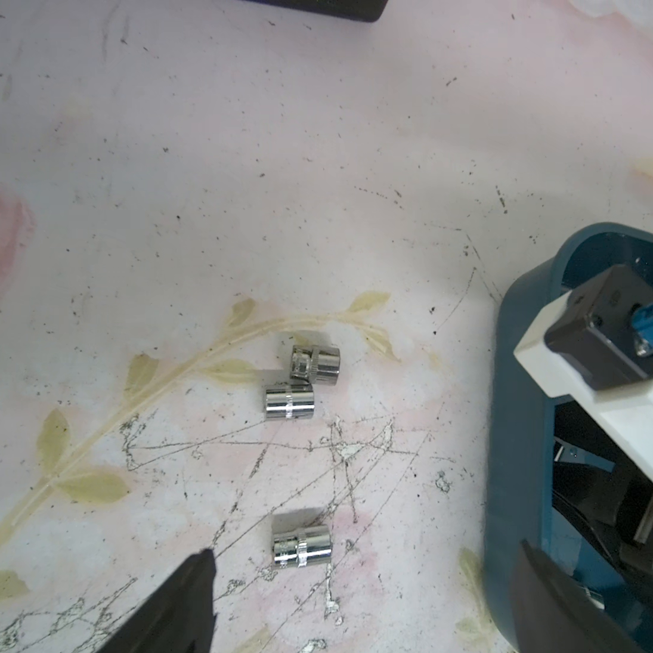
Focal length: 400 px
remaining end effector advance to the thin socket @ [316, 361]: 12.5 centimeters
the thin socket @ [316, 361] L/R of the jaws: left
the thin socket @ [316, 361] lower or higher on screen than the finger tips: higher
